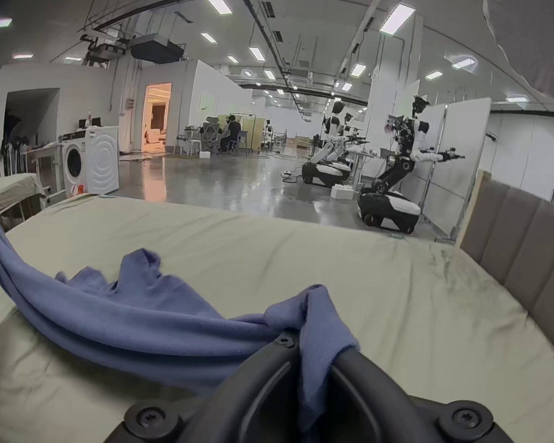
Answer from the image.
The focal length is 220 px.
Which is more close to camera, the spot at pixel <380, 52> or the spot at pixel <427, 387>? the spot at pixel <427, 387>
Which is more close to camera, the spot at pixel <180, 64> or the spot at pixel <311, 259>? the spot at pixel <311, 259>
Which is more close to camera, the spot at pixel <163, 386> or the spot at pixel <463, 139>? the spot at pixel <163, 386>
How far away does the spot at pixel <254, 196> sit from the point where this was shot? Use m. 2.83 m
